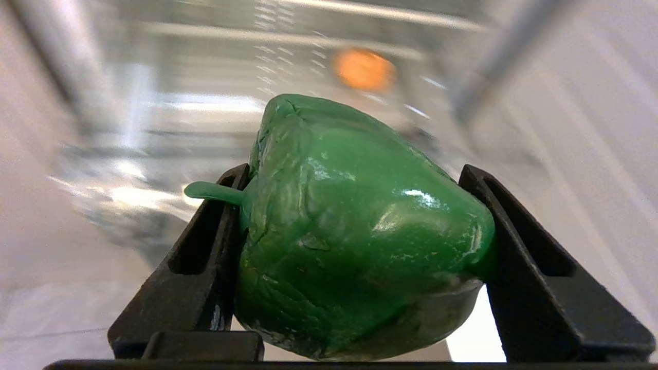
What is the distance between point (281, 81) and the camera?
52.6 cm

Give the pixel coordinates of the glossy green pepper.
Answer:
[354, 226]

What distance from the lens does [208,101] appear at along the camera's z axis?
514 mm

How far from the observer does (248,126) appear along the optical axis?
52.8 centimetres

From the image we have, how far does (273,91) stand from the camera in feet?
1.742

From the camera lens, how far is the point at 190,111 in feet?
1.707

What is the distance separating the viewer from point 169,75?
0.482m
